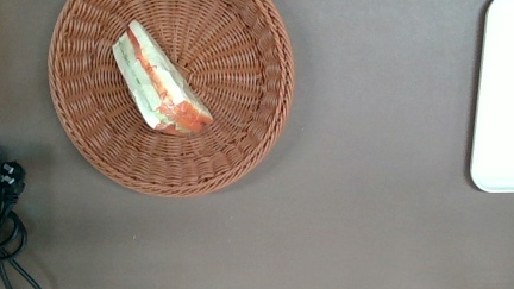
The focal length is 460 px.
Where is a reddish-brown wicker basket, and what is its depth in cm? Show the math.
Location: (232, 36)
Edge pixels: (48, 71), (294, 71)
Size in pixels = 294 - 48 = 246 px
Physical size ~ 29.7 cm
Depth = focal length * physical size / size in pixels = 460 * 29.7 / 246 = 55.5 cm
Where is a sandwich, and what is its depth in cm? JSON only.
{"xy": [161, 82], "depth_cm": 51.4}
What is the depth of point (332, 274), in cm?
67.0
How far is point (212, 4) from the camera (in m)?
0.575
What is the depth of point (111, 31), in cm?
58.1
